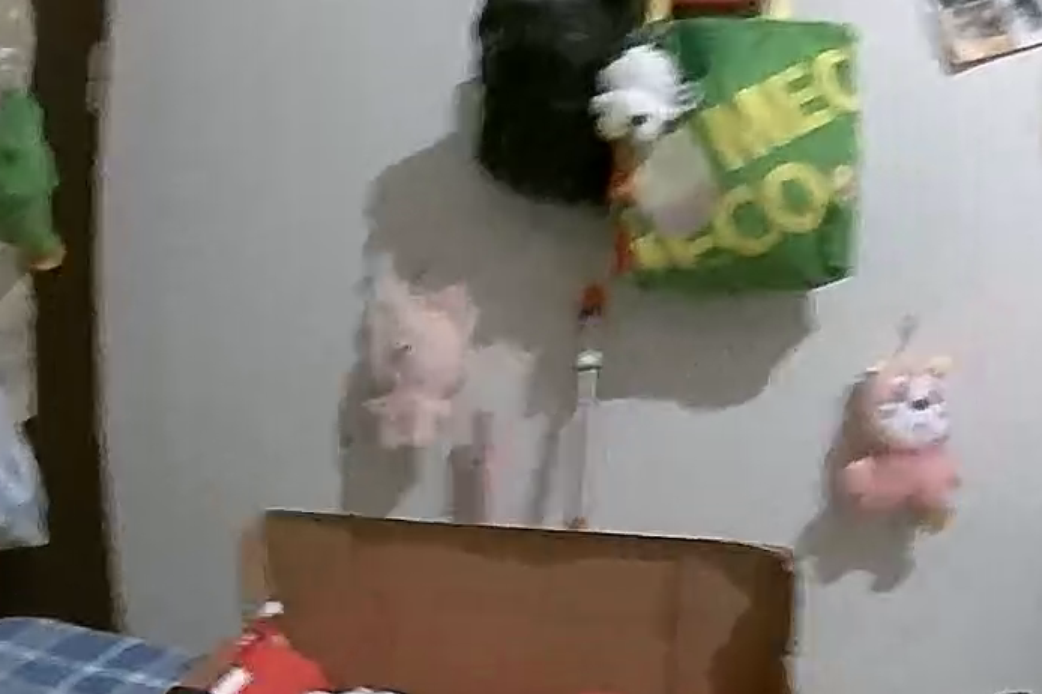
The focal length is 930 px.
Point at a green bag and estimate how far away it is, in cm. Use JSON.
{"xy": [772, 131], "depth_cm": 114.3}
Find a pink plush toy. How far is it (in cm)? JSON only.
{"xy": [906, 469], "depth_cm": 130.8}
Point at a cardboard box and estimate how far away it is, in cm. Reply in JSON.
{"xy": [490, 625], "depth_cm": 60.6}
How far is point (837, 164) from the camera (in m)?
1.151
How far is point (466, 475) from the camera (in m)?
1.518
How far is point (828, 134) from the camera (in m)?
1.146
